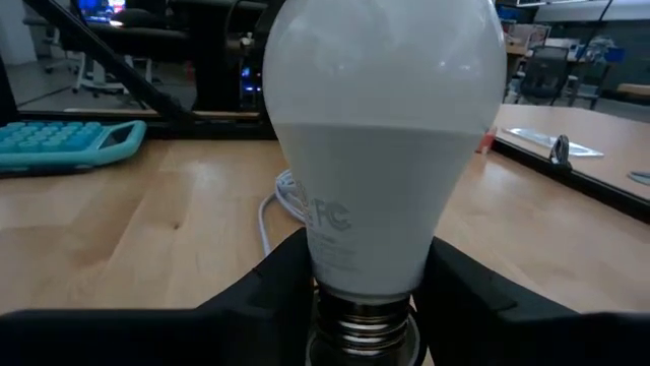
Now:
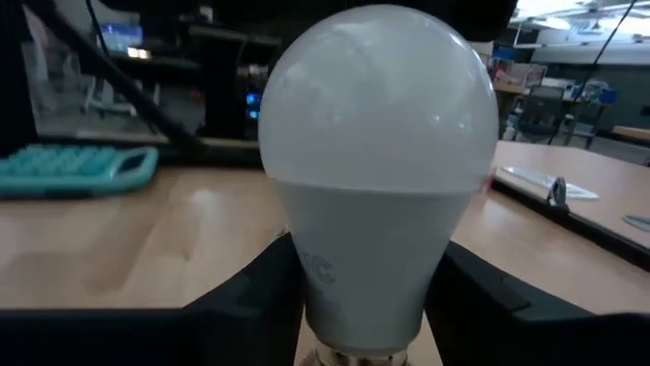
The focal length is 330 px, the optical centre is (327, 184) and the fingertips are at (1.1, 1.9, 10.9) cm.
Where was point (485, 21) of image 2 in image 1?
out of view
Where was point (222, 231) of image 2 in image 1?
[214, 200]
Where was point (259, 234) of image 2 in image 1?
[251, 201]
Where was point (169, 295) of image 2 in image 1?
[157, 264]
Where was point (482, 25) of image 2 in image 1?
out of view
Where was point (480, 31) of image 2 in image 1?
out of view
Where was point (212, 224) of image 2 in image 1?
[203, 194]
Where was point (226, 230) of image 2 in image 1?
[218, 199]
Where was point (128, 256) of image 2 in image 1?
[115, 228]
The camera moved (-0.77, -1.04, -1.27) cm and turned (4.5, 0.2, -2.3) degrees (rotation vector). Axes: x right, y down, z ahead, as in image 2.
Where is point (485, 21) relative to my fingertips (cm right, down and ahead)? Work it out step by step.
In image 1: out of view, so can't triangulate
Depth ≈ 15.9 cm
Right of the camera = (x - centre x) * depth / focal length = (485 - 327) * 15.9 / 330 = 7.6 cm
Down from the camera = (y - centre y) * depth / focal length = (21 - 184) * 15.9 / 330 = -7.9 cm
Offset = (right, down, depth) - fingertips = (7.6, -7.9, 15.9) - (1.1, 1.9, 10.9) = (6.5, -9.8, 5.0) cm
Would closing now pinch that exact spot? no
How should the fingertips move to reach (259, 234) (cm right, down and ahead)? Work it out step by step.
In image 1: (251, 201)
Lens distortion: small
Corrected for the turn = (251, 201) rotated by (-4.5, -0.2, 2.3) degrees = (248, 224)
Disparity in x = 248 - 259 = -11 px
Pixels from centre = 248 - 327 = -79 px
Depth = (focal length * move right - pixels from centre * move ahead) / disparity = (330 * (-0.77) - (-79) * (-1.27)) / (-11) = (-254.1 - 100.33) / (-11) = -354.43 / (-11) = 32.2 cm
Right of the camera = (x - centre x) * depth / focal length = (259 - 327) * 32.2 / 330 = -6.6 cm
Down from the camera = (y - centre y) * depth / focal length = (234 - 184) * 32.2 / 330 = 4.9 cm
Offset = (right, down, depth) - fingertips = (-6.6, 4.9, 32.2) - (1.1, 1.9, 10.9) = (-7.7, 3.0, 21.3) cm
Would closing now pinch that exact spot? no
